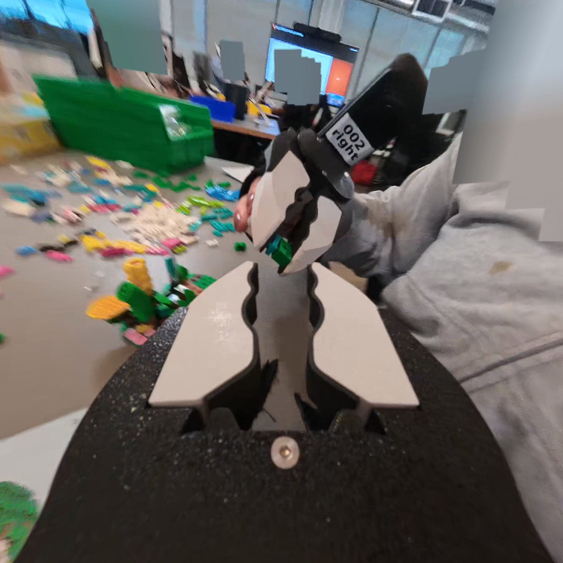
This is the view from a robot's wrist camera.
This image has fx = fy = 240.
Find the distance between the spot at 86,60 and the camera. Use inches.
123.1
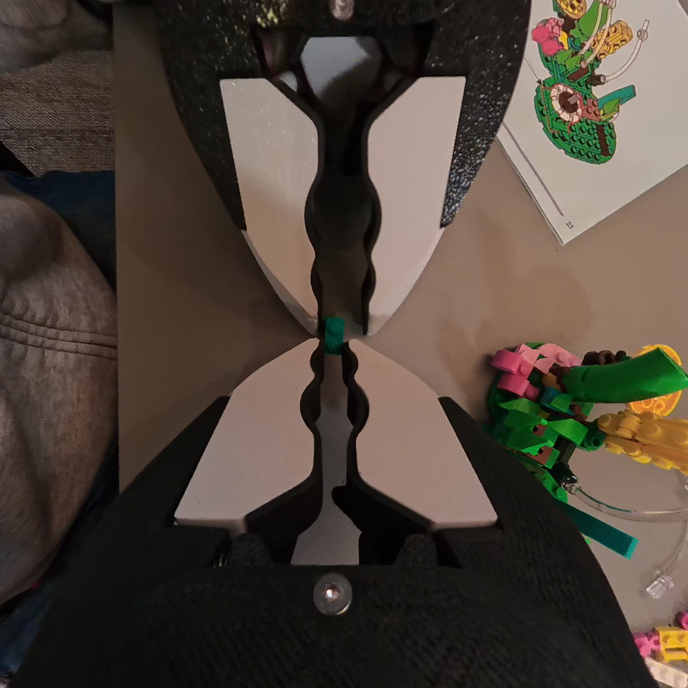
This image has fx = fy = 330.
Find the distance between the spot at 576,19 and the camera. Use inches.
7.3
